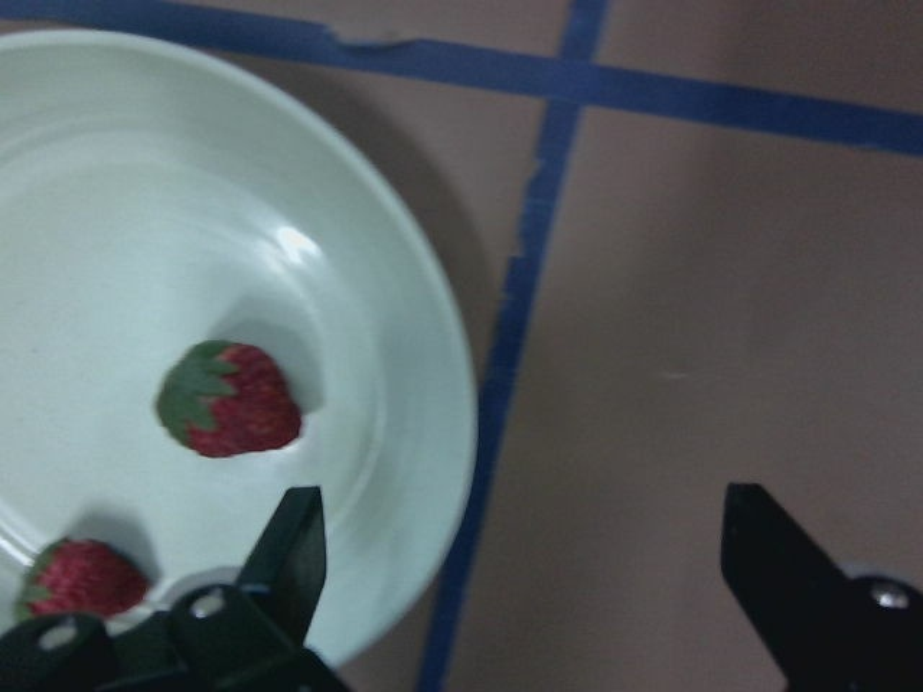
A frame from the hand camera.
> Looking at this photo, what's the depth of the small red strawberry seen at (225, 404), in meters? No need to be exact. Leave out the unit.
0.18
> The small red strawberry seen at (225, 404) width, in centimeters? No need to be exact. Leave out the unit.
4
